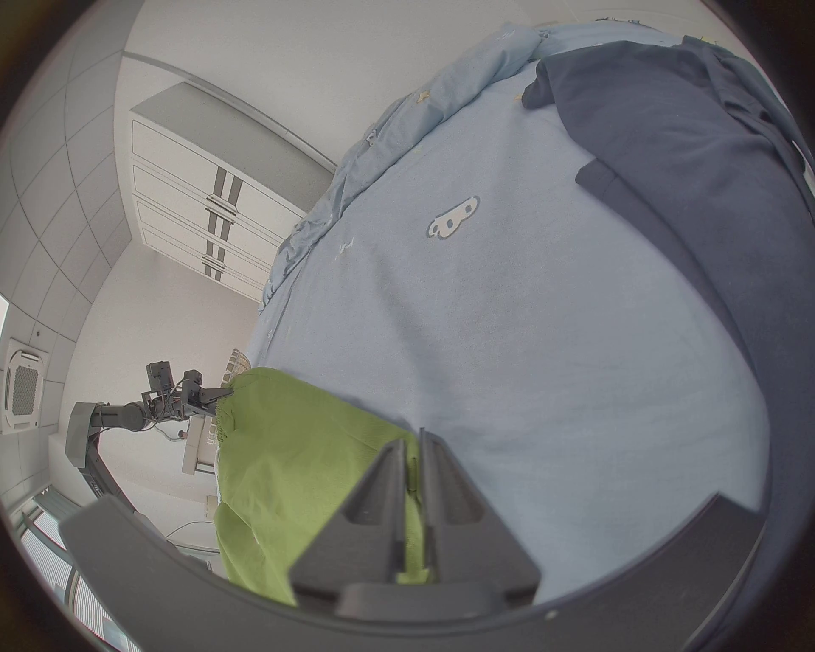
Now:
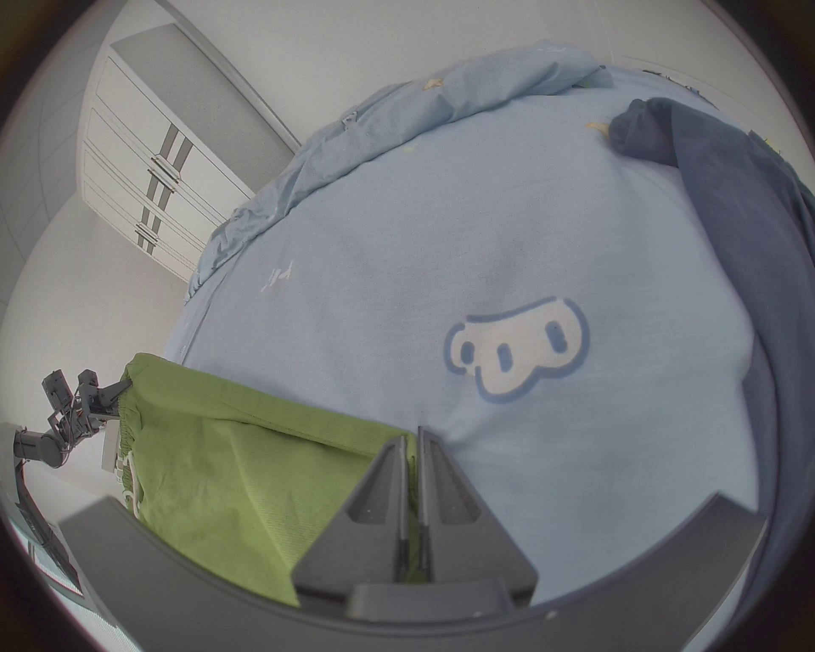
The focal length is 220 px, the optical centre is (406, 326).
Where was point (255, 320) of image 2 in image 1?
[333, 275]
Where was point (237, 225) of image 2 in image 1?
[301, 235]
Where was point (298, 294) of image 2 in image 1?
[359, 249]
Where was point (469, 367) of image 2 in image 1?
[435, 232]
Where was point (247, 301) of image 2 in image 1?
[324, 272]
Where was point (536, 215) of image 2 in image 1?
[471, 165]
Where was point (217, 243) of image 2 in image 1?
[285, 254]
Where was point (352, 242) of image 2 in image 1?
[387, 213]
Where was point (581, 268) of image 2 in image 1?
[484, 178]
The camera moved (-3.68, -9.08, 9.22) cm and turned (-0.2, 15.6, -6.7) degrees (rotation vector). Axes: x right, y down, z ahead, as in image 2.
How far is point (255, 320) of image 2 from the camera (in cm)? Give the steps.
In image 1: (333, 275)
Lens distortion: too large to triangulate
Estimated depth ≈ 19.2 cm
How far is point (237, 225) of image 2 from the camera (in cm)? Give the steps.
In image 1: (301, 235)
Lens distortion: too large to triangulate
Estimated depth ≈ 46.9 cm
